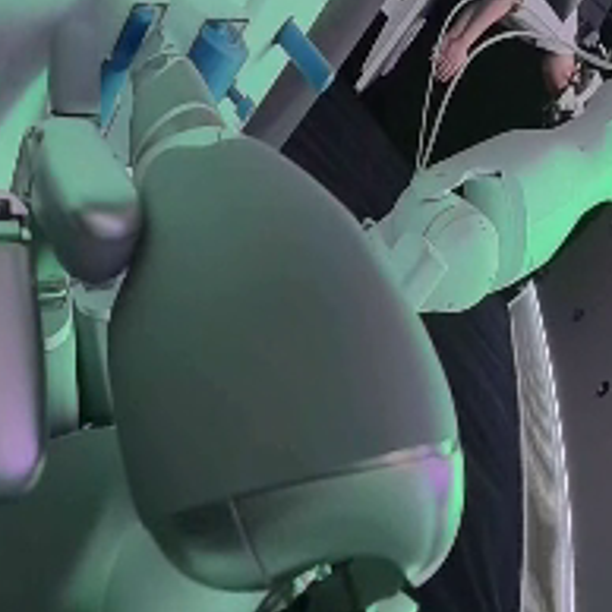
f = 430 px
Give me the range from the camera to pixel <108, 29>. Estimated at 10.4 centimetres.
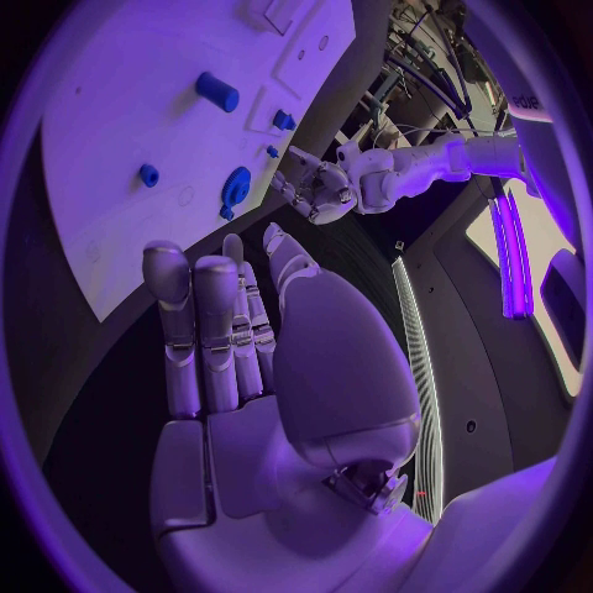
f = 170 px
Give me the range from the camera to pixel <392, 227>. Estimated at 252.8 centimetres.
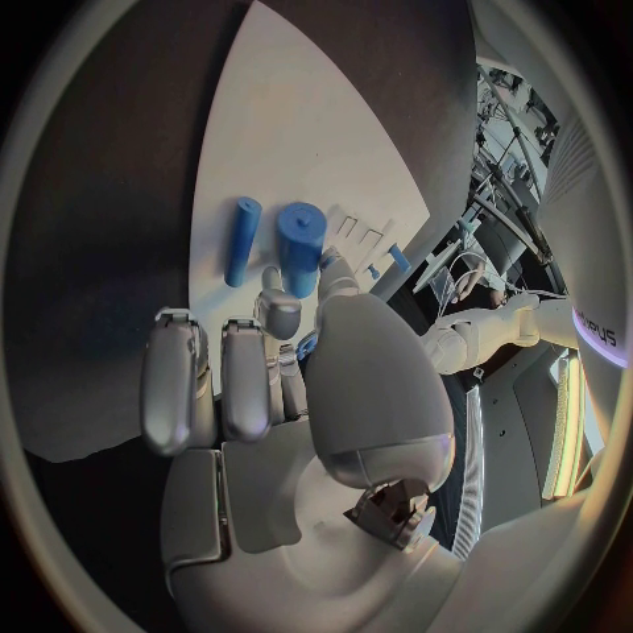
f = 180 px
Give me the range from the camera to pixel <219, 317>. Estimated at 15.8 centimetres.
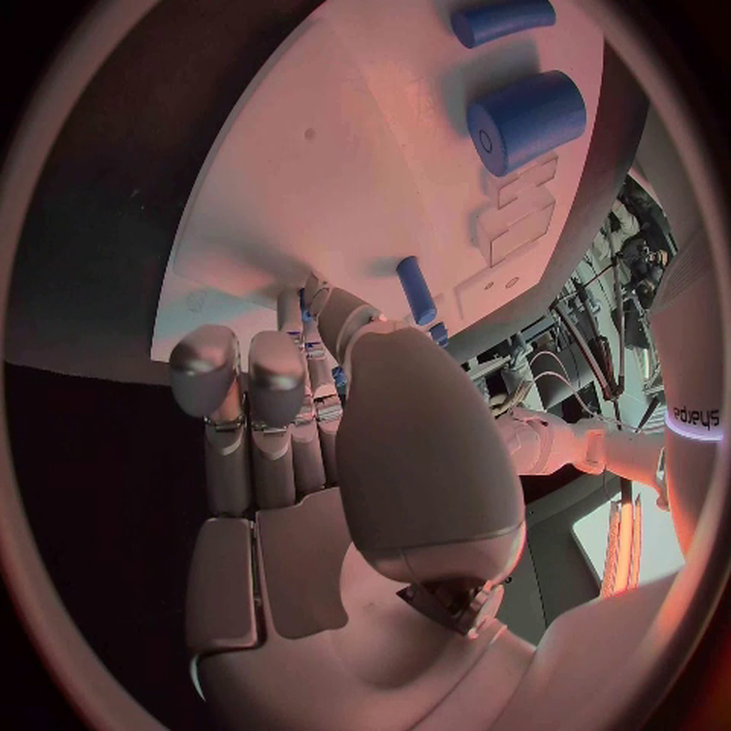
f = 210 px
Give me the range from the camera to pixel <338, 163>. Estimated at 7.5 centimetres.
